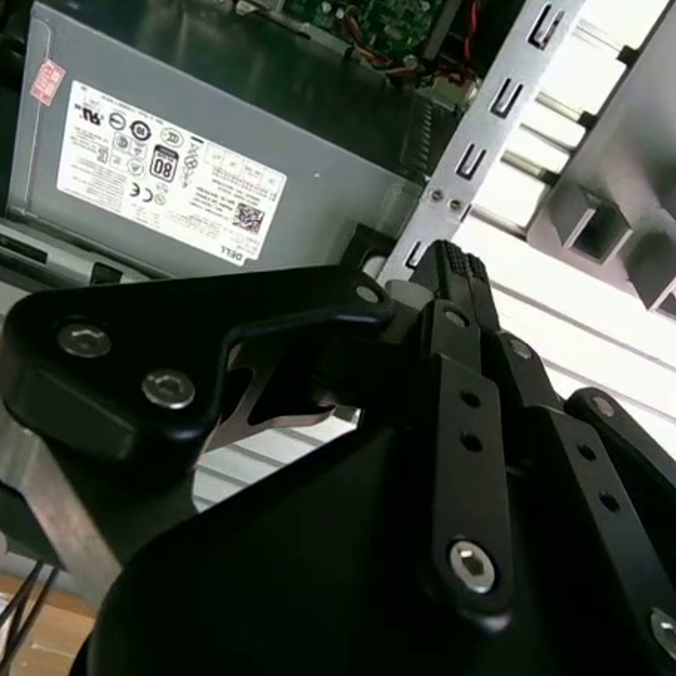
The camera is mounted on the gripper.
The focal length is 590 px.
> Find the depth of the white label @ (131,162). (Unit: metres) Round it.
0.21 metres
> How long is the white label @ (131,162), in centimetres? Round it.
8 centimetres
